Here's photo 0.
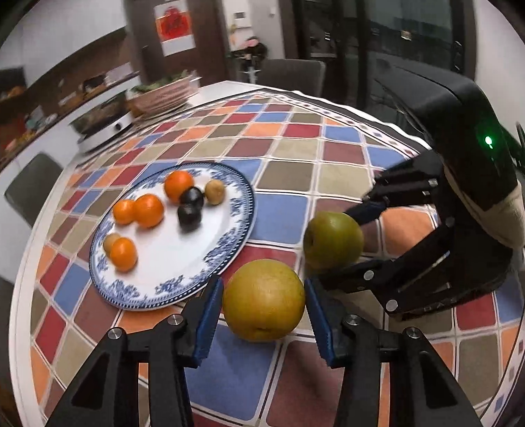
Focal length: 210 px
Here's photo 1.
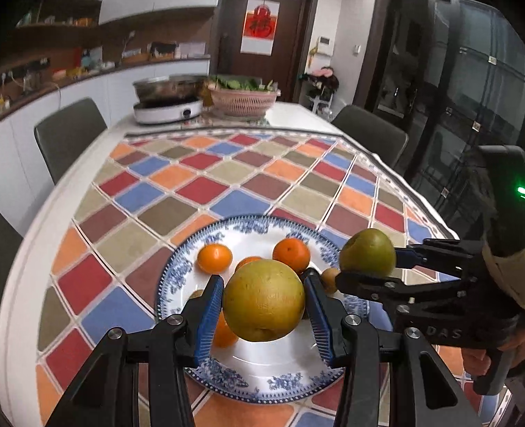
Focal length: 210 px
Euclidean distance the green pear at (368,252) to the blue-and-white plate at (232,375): 14.4 centimeters
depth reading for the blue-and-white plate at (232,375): 13.4 centimeters
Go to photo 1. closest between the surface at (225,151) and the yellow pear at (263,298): The yellow pear at (263,298)
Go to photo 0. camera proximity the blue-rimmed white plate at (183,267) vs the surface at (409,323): The surface at (409,323)
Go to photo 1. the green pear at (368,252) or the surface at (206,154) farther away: The surface at (206,154)
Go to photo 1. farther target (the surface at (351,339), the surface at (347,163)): The surface at (347,163)
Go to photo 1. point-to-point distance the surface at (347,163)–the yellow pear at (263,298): 49.9 centimeters
